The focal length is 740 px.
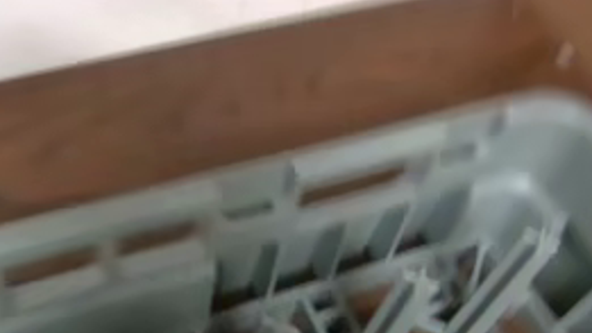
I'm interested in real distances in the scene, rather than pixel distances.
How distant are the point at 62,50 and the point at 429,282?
0.255 m

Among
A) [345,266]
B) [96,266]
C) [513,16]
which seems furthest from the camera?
[513,16]

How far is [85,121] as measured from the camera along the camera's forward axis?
0.390 m

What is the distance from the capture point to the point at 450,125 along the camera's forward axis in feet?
0.978

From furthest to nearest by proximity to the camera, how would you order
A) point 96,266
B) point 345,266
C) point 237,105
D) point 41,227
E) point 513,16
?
1. point 513,16
2. point 237,105
3. point 345,266
4. point 96,266
5. point 41,227

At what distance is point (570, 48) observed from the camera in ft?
1.669

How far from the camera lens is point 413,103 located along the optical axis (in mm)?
449

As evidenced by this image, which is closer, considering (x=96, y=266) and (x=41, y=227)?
(x=41, y=227)

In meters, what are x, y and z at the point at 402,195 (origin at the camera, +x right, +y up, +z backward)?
(0.043, -0.013, -0.313)

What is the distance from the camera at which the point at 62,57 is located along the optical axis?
1.335 ft

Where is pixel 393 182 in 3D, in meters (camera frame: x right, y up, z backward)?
(0.039, -0.007, -0.307)

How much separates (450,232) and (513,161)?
1.77 inches

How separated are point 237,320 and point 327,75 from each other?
19.0 centimetres

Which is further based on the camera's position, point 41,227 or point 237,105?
point 237,105

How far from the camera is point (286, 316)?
317mm

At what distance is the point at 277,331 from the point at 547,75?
0.299 m

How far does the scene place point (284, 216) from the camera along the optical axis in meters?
0.281

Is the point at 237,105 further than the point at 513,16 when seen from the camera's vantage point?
No

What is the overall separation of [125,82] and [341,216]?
17.5 centimetres

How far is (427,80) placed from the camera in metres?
0.465

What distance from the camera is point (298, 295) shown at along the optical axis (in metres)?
0.317

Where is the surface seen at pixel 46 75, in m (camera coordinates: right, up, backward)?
(-0.139, 0.051, -0.406)

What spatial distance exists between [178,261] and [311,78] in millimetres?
206
